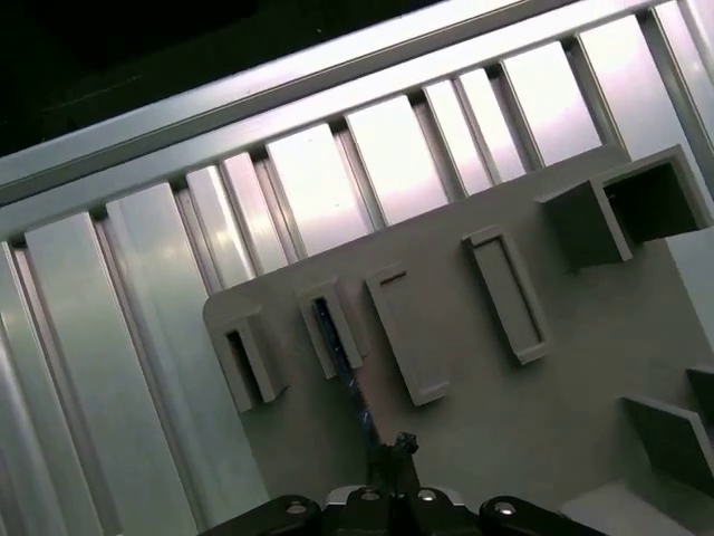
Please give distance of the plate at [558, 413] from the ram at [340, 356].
10.2 centimeters
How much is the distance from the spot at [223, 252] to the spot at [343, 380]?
7.8 centimeters
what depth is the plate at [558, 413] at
19.5 centimeters
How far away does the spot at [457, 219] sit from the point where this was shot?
19.8 centimeters
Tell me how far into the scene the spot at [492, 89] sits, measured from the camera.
20.9 centimeters
